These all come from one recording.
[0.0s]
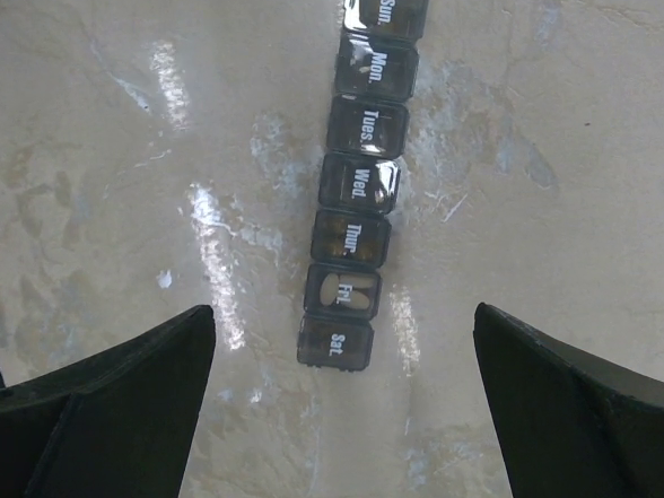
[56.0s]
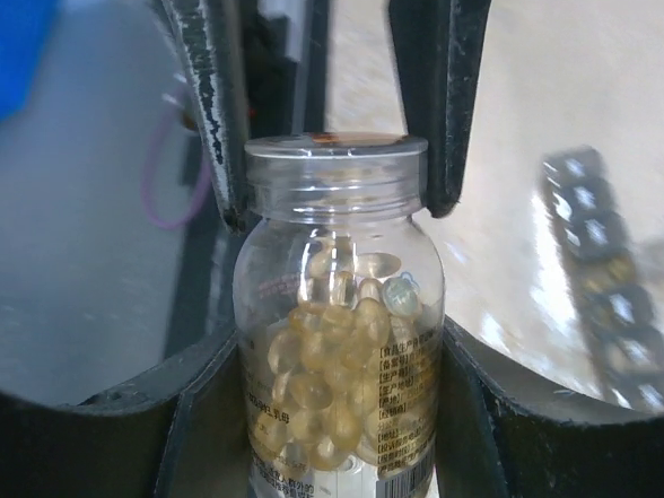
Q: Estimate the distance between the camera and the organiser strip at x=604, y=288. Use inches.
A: 12.2 in from the camera.
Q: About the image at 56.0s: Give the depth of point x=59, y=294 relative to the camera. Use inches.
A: The depth is 19.1 in.
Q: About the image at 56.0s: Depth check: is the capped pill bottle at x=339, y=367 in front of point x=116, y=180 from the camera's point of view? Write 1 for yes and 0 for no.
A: 1
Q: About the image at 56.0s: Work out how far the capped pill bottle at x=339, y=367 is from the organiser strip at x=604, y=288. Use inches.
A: Roughly 11.6 in.
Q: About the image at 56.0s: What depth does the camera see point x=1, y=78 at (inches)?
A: 24.6 in, roughly.
